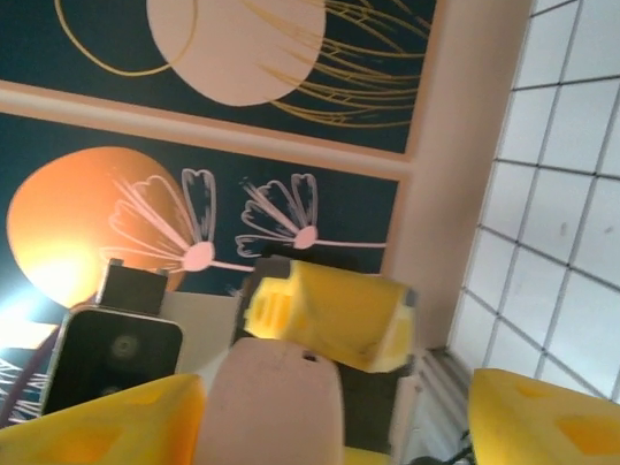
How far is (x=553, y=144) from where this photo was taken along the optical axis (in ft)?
1.735

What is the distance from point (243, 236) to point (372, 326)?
2.024ft

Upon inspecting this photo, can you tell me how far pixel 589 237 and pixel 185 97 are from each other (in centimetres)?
55.2

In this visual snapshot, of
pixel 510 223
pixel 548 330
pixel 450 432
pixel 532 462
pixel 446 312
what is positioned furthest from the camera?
pixel 446 312

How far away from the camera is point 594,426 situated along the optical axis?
69mm

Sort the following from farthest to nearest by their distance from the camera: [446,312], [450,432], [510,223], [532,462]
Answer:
1. [446,312]
2. [450,432]
3. [510,223]
4. [532,462]

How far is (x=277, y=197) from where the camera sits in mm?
713

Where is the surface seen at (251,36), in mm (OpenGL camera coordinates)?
(-85, 286, -660)

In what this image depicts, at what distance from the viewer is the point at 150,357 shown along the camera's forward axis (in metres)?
0.166

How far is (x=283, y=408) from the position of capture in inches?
3.37

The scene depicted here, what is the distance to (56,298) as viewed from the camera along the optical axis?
0.708 m

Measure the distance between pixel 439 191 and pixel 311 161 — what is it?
8.45 inches

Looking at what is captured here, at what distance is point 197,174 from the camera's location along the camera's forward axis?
691mm

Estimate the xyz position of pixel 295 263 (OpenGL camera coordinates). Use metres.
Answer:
(-0.004, -0.009, -0.131)

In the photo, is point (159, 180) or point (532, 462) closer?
point (532, 462)

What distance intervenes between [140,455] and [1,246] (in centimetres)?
74.9

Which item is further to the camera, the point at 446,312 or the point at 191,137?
the point at 446,312

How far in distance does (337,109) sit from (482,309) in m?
0.365

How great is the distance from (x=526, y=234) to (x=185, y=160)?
0.486m

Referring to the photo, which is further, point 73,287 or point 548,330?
point 73,287

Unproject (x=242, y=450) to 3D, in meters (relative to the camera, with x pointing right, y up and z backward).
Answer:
(-0.012, -0.037, -0.078)

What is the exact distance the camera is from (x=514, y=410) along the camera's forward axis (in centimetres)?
7.1

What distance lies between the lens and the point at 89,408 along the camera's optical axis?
0.251 feet
